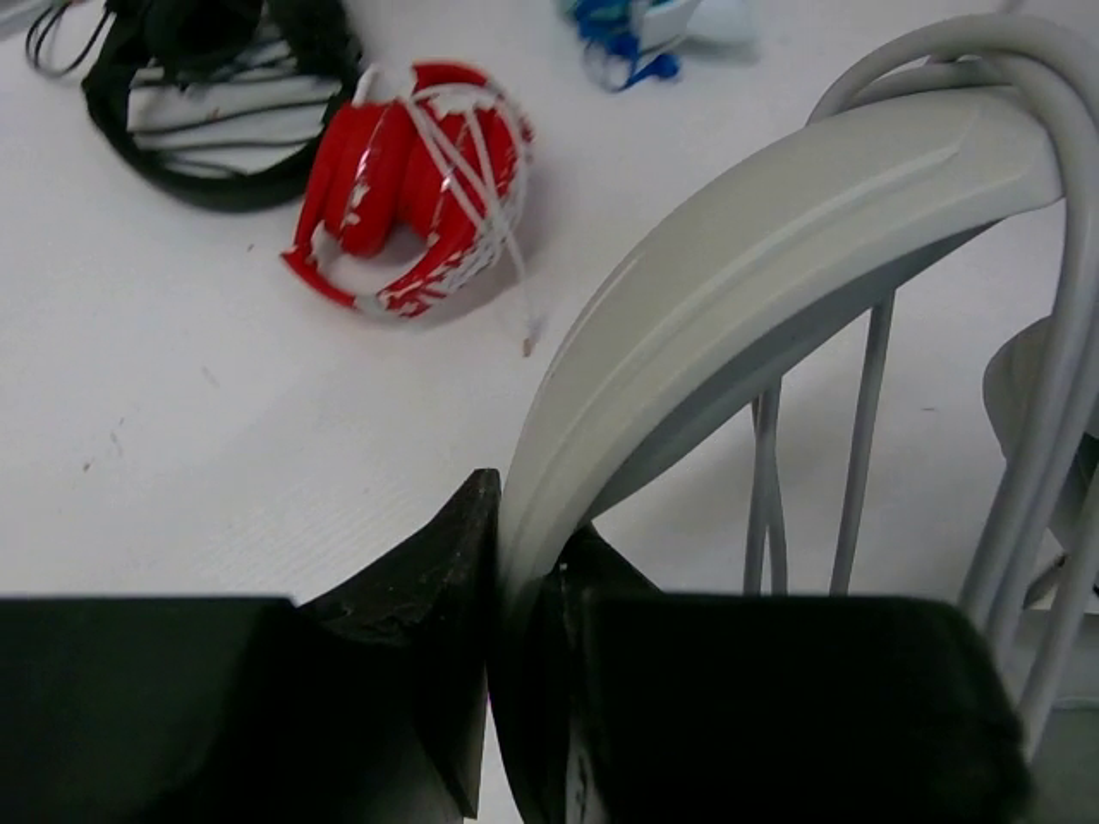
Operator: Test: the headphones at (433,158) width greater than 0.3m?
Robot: No.
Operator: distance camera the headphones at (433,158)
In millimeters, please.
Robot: ~361mm.
